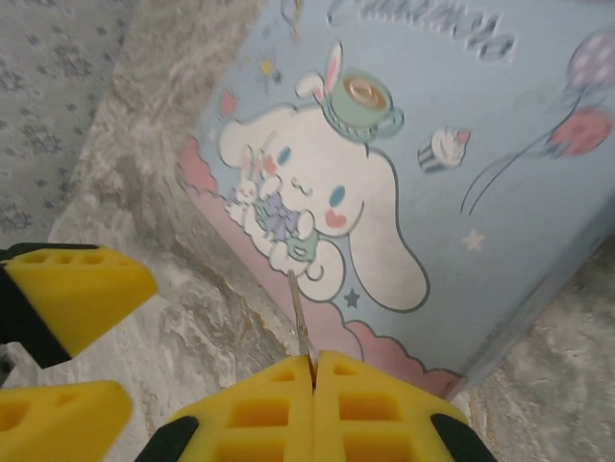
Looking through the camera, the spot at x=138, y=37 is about 18.5 in away.
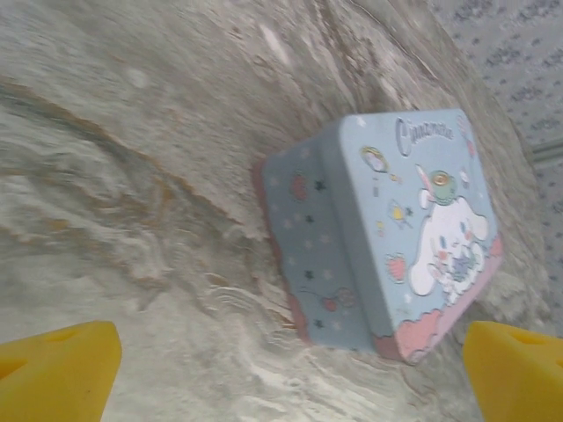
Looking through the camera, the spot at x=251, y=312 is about 7.9 in away.
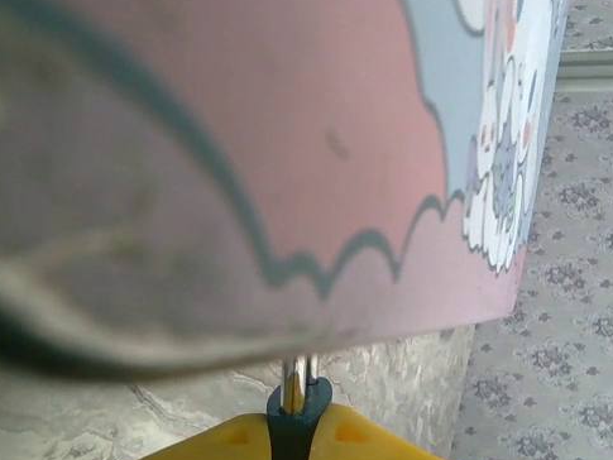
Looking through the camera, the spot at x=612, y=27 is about 26.5 in away.
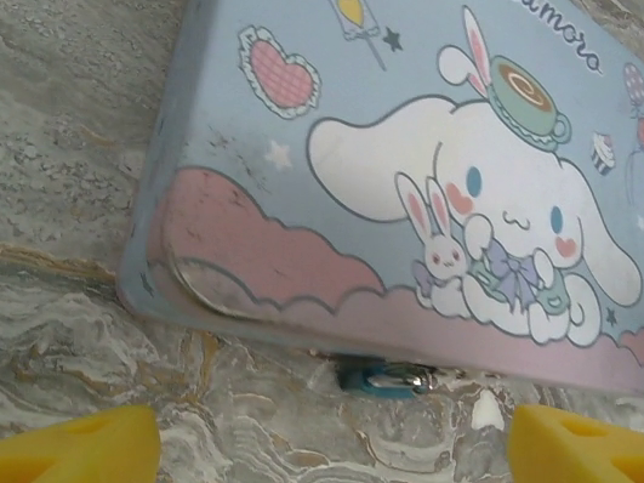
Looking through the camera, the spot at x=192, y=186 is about 3.3 in away.
